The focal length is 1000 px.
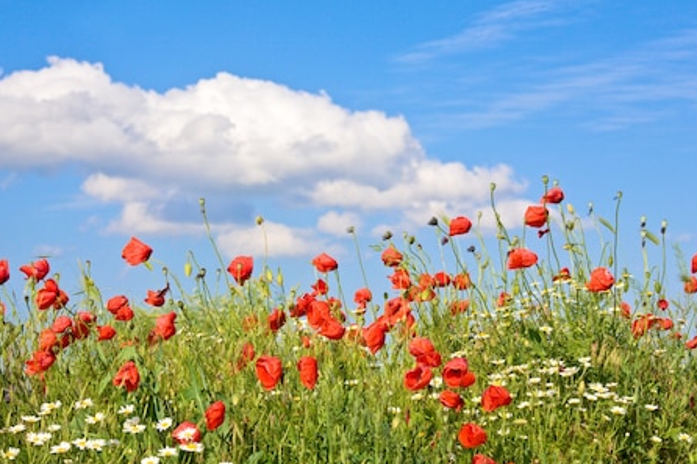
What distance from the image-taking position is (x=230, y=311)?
20.5ft

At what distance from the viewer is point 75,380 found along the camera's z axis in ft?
15.0

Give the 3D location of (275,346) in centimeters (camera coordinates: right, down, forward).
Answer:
(-40, 62, 542)

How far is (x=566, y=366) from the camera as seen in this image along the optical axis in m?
5.23

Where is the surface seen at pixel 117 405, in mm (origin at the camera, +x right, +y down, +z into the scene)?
(-940, 708, 4052)

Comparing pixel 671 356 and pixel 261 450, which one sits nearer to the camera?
pixel 261 450

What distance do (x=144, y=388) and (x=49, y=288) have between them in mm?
969

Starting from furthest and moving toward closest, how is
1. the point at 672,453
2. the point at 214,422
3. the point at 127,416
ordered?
the point at 672,453, the point at 127,416, the point at 214,422

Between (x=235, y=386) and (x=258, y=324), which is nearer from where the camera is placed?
(x=235, y=386)

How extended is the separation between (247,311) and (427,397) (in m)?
1.98

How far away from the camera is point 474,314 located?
625cm

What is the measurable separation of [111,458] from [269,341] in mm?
1908

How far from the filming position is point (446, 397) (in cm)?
340

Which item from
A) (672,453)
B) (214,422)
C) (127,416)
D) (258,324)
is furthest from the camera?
(258,324)

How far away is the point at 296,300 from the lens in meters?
5.77

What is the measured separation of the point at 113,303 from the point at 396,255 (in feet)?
6.21

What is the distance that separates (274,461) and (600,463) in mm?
1346

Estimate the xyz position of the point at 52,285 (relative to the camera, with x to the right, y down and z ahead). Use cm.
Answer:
(-140, 25, 470)

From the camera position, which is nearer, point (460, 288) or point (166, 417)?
point (166, 417)

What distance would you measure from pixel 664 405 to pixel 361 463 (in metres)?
2.02

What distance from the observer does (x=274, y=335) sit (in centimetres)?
539

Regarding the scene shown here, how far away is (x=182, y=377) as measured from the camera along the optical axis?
4.64m

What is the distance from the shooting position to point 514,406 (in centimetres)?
476
